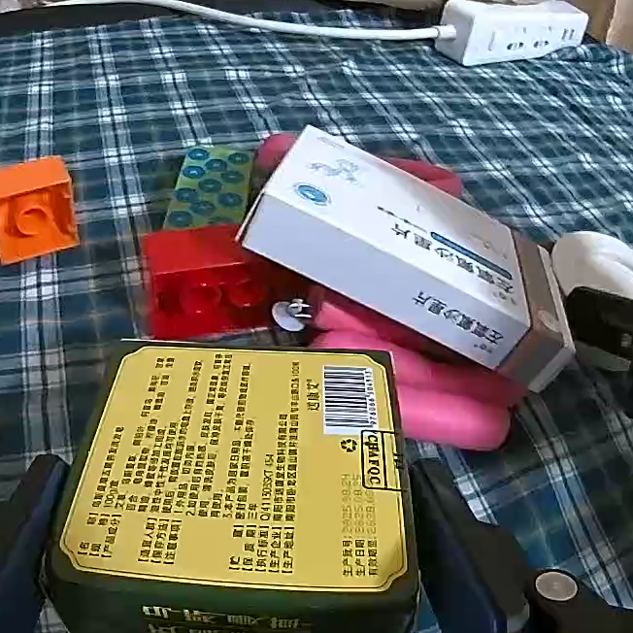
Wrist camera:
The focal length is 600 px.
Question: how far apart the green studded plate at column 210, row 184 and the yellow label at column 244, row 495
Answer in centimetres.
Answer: roughly 16 cm

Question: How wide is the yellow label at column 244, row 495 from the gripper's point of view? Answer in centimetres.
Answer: roughly 6 cm

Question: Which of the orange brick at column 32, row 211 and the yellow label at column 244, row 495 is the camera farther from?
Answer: the orange brick

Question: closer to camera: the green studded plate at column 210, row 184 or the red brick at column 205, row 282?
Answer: the red brick

